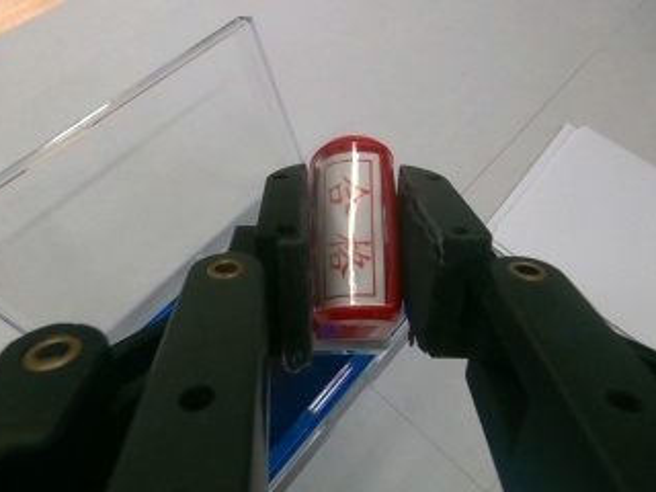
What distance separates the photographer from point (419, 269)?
92 mm

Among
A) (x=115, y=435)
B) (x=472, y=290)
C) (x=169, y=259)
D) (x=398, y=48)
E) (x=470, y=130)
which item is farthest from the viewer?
(x=398, y=48)

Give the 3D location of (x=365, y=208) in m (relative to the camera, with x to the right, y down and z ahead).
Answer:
(0.009, -0.009, 0.103)

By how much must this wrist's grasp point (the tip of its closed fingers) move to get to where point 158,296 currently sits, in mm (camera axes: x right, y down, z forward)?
(-85, 29, 105)

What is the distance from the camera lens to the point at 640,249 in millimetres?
233

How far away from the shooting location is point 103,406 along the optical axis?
62mm

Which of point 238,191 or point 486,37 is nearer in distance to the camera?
point 238,191

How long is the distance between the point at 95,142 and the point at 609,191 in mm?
293

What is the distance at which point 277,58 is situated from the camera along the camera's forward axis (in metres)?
0.292

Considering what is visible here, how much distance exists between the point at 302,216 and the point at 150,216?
0.168 meters

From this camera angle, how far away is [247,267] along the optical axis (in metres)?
0.079

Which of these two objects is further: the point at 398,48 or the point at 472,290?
the point at 398,48

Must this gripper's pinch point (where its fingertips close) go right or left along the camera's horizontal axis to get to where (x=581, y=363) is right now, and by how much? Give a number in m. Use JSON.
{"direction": "right", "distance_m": 0.030}

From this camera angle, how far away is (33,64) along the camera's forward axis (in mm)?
282

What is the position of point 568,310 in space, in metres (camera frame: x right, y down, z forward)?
(0.037, 0.010, 0.068)

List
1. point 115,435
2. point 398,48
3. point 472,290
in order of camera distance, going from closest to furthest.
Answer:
point 115,435
point 472,290
point 398,48

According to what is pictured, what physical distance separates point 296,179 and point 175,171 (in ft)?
0.537

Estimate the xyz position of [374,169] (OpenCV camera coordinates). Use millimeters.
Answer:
(11, -18, 106)

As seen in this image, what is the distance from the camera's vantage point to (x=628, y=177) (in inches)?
9.98

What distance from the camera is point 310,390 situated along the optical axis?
0.182m

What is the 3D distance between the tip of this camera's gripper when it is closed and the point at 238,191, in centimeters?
14.7

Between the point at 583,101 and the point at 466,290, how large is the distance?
26.0cm

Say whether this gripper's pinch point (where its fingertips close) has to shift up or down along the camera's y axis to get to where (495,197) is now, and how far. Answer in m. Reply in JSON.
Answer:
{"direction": "up", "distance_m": 0.022}

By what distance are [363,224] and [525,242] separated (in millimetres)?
161

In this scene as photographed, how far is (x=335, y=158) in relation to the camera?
0.352ft

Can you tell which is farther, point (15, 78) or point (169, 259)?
point (15, 78)

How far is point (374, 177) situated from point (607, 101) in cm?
25.5
